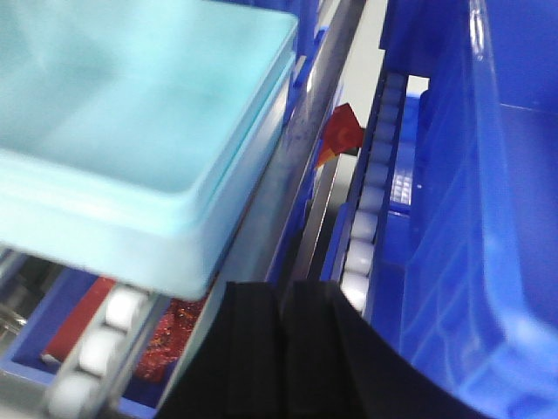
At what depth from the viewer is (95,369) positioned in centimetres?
30.4

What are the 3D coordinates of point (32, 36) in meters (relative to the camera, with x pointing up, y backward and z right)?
(0.162, -0.442, -0.249)

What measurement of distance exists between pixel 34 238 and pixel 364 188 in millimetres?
296

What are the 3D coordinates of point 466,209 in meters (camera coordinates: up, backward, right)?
(-0.007, -0.232, 0.101)

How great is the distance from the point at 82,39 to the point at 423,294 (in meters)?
0.406

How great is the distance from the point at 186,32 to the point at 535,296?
15.67 inches

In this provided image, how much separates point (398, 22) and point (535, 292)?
0.340 metres

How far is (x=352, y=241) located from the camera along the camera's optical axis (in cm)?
39.8

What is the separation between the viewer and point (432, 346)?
240 millimetres

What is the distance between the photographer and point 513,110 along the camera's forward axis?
0.510 m

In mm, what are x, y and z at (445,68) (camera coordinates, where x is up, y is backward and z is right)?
(131, -450, 173)

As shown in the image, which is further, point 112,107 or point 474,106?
point 112,107

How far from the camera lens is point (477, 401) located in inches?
7.61

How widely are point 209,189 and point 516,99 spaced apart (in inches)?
16.47

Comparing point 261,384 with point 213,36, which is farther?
point 213,36

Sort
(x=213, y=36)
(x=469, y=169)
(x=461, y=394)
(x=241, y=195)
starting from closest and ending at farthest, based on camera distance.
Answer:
(x=461, y=394) → (x=469, y=169) → (x=241, y=195) → (x=213, y=36)

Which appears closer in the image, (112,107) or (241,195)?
(241,195)

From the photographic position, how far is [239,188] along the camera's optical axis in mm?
316

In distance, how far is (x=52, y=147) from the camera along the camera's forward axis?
40.4cm

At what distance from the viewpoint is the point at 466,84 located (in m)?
0.307

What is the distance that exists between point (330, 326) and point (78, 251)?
0.268 meters

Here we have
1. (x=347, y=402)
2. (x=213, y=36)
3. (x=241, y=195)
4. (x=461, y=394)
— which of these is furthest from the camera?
(x=213, y=36)

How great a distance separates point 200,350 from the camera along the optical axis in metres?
0.088
